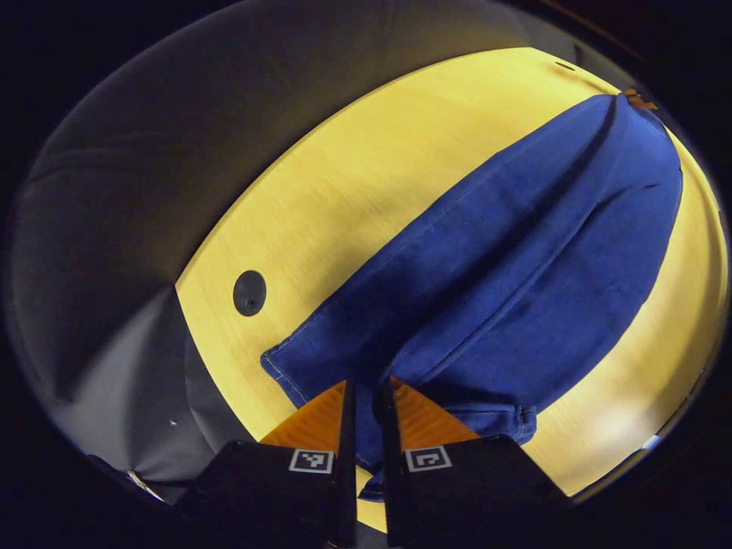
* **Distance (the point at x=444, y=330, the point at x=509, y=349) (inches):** 1.9
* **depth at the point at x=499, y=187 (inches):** 5.8
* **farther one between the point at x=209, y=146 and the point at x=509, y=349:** point at x=209, y=146
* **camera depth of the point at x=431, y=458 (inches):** 2.2
